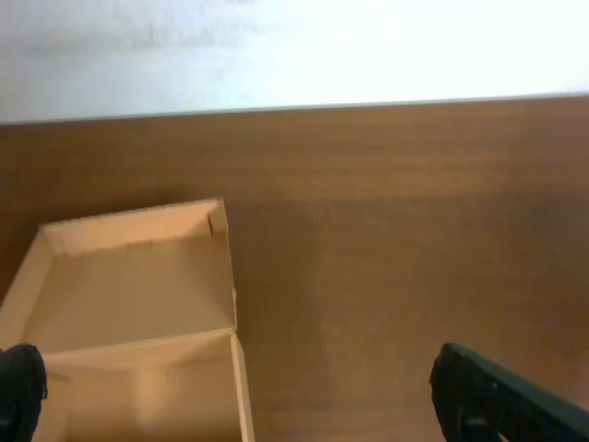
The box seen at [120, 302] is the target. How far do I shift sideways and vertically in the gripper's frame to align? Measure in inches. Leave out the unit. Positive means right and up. -4.6, -6.4
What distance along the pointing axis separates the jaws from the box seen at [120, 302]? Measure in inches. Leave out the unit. 9.2
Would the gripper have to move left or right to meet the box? left
